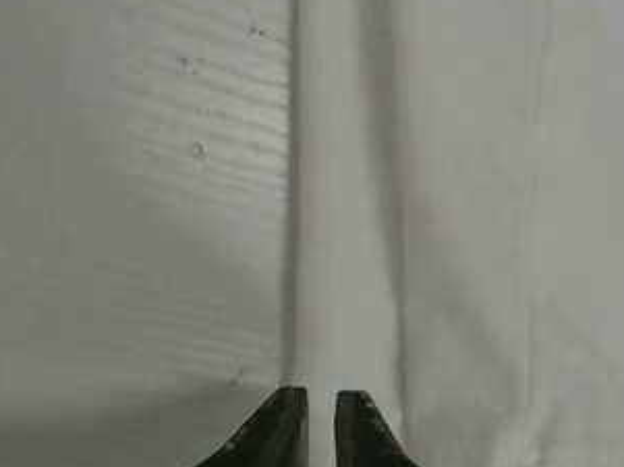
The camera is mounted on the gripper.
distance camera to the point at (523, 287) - 0.184 m
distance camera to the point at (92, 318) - 0.154 m
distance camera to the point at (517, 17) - 0.182 m
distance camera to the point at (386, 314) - 0.173 m
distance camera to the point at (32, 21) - 0.150 m
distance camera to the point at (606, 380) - 0.192 m
